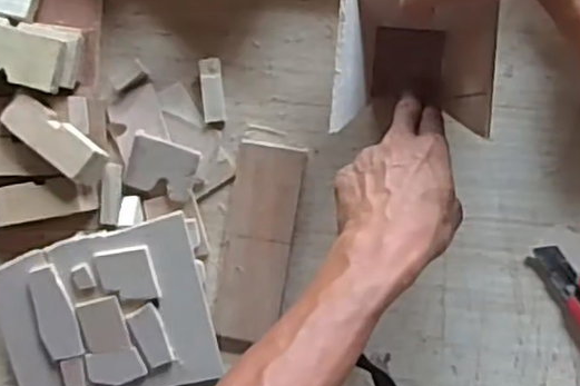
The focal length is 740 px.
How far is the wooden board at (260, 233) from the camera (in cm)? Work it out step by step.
Endpoints: (274, 142), (239, 352)
Real size: about 17.5 cm
Size in the image = sqrt((274 - 239)^2 + (352 - 142)^2) = 213 px
Depth = focal length * real size / size in the image = 740 * 17.5 / 213 = 60.8 cm
